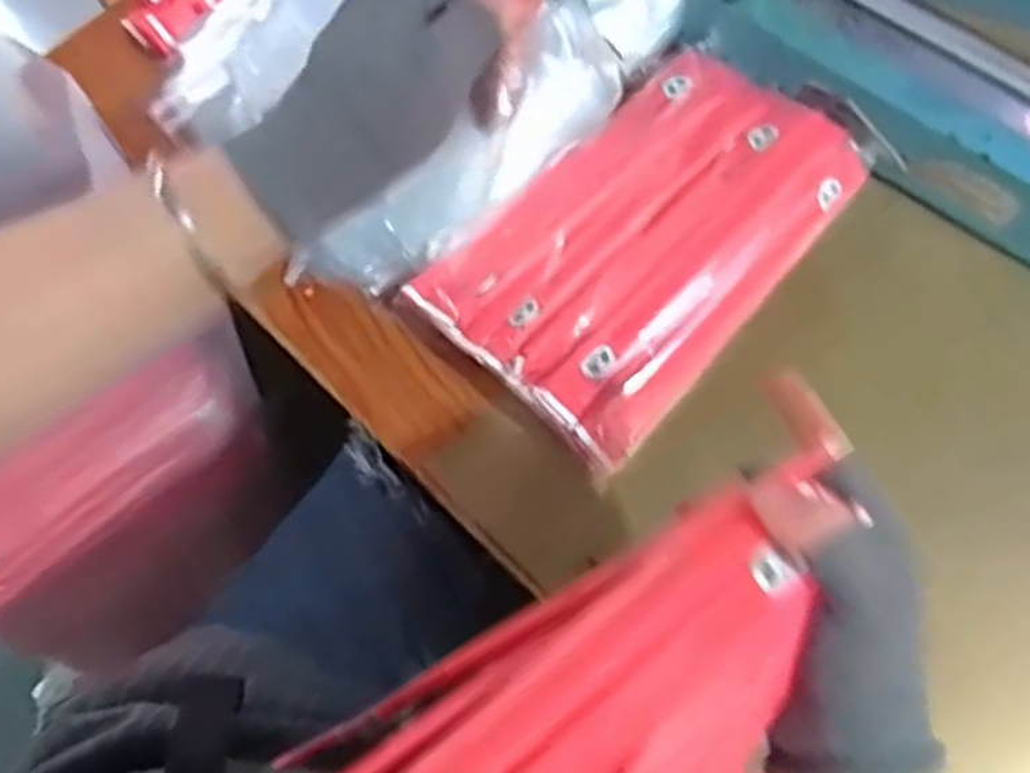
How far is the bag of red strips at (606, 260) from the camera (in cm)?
52.2
